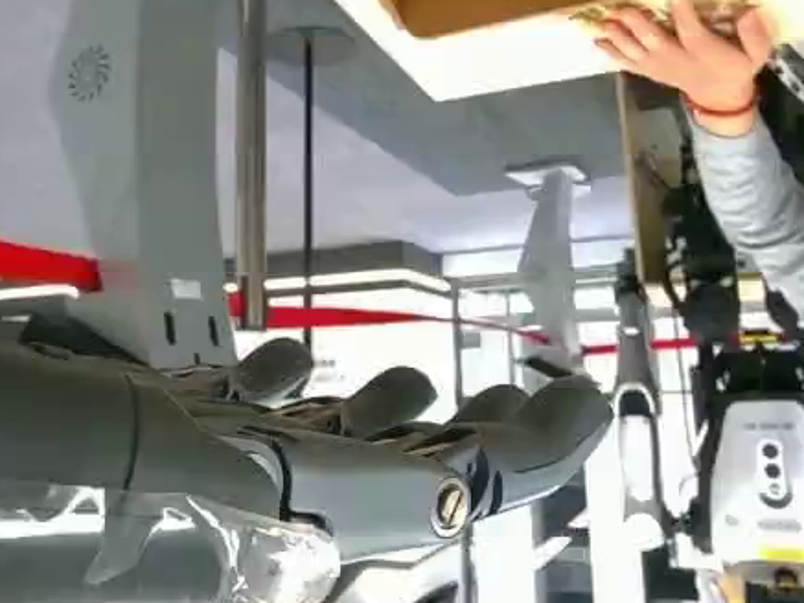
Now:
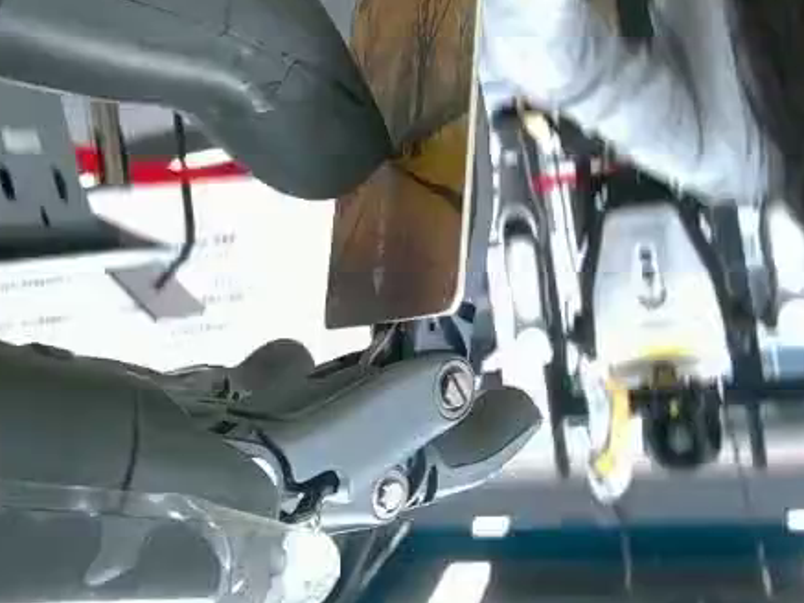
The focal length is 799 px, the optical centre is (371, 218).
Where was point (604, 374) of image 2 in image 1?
[719, 571]
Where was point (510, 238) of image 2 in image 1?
[626, 413]
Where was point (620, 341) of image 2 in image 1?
[739, 538]
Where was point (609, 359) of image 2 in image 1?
[725, 556]
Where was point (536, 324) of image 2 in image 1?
[648, 508]
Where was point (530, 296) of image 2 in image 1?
[643, 477]
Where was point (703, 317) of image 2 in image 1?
out of view
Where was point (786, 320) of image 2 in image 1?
out of view
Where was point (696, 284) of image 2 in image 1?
out of view
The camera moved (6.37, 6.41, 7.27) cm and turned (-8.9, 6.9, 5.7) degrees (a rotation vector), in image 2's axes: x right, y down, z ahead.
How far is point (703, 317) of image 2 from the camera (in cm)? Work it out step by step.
In image 1: out of view, so can't triangulate
Estimated depth ~ 173.4 cm
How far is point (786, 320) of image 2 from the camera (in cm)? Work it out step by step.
In image 1: out of view, so can't triangulate
Estimated depth ~ 174.3 cm
